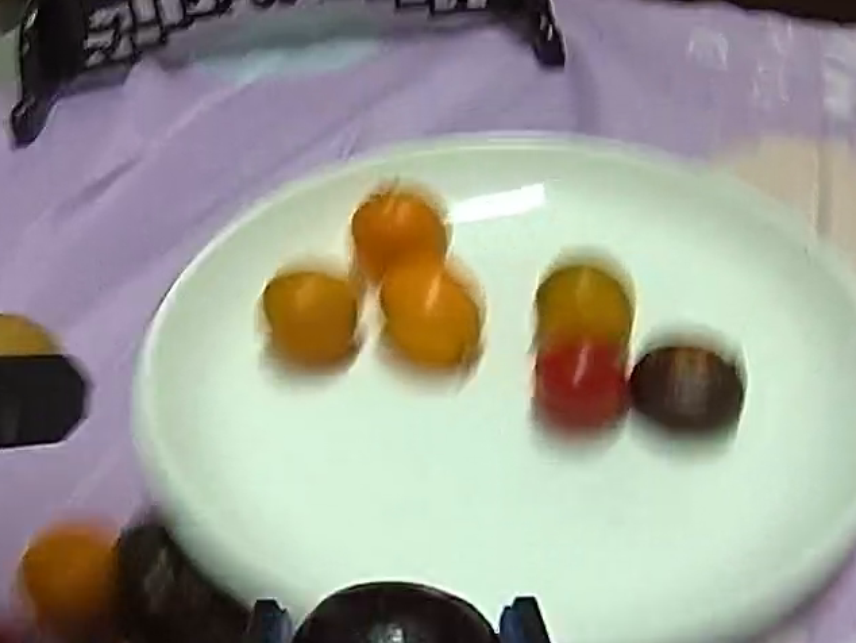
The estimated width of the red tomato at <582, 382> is 3.0 cm.
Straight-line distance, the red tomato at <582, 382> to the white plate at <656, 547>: 5.6 cm.
